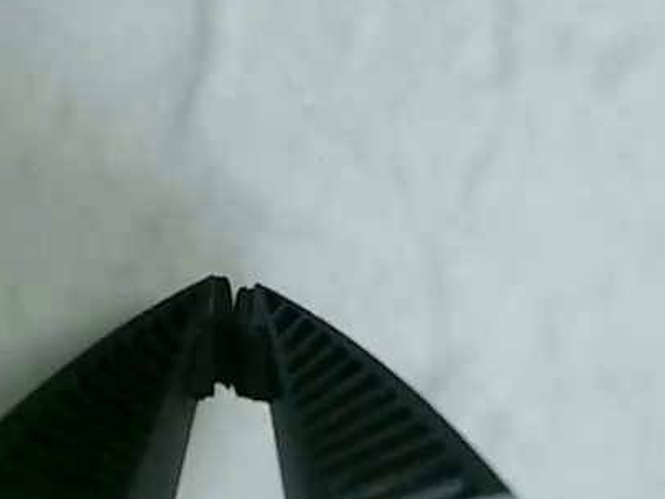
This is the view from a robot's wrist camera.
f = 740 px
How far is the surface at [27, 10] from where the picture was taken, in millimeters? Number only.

126

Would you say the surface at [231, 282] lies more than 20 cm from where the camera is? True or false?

false

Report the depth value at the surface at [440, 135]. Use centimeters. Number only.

14.1

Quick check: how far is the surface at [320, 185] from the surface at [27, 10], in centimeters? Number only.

6.1

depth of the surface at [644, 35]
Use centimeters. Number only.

15.0

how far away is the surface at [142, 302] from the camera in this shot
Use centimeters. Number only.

13.0

